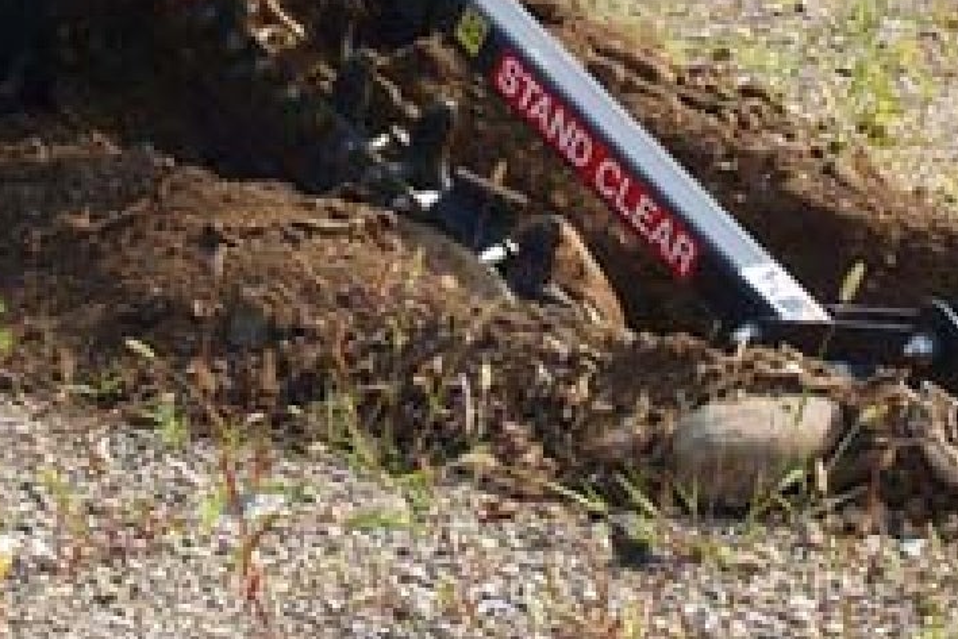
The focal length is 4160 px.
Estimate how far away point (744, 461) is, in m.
4.699
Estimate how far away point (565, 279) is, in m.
5.430
